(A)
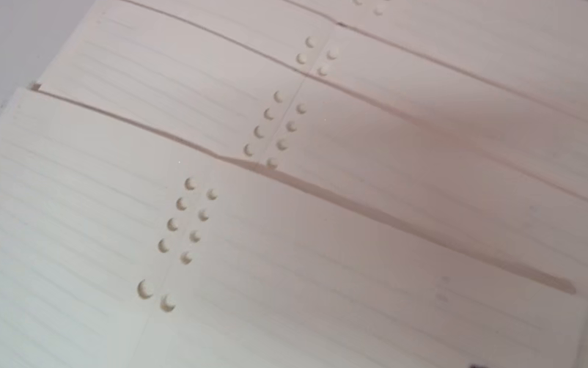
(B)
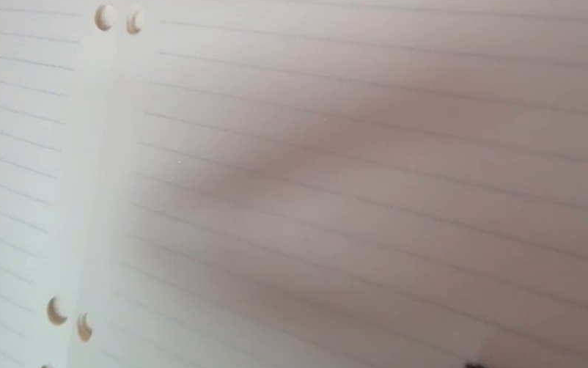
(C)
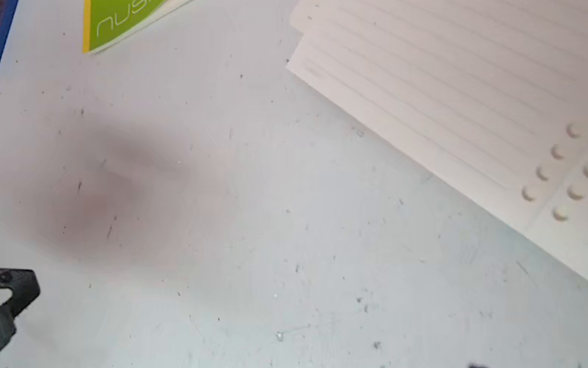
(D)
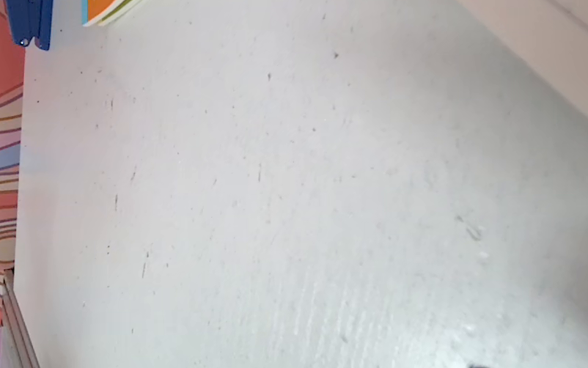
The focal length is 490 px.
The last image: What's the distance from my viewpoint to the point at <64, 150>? Around 16 inches.
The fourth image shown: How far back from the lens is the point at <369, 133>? Around 6 inches.
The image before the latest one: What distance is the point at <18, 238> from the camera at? Around 17 inches.
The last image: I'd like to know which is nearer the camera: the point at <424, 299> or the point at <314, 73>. The point at <424, 299>.
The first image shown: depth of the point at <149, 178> Around 10 inches.
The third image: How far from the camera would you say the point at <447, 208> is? Around 10 inches.
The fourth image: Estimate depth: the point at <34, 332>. Around 20 inches.
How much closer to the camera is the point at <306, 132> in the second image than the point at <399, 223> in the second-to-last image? 5 inches.
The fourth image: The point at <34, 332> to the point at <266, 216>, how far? Around 17 inches.
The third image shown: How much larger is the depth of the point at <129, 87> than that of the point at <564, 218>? Around 6 inches.
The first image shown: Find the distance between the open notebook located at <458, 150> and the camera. Around 9 inches.
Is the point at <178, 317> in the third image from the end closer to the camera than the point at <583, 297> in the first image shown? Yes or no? Yes.
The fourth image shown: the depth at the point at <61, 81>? Around 17 inches.
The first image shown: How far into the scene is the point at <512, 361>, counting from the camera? Around 8 inches.
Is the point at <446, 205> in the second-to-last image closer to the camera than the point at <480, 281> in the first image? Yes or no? No.
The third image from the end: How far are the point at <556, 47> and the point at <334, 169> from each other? Around 2 inches.
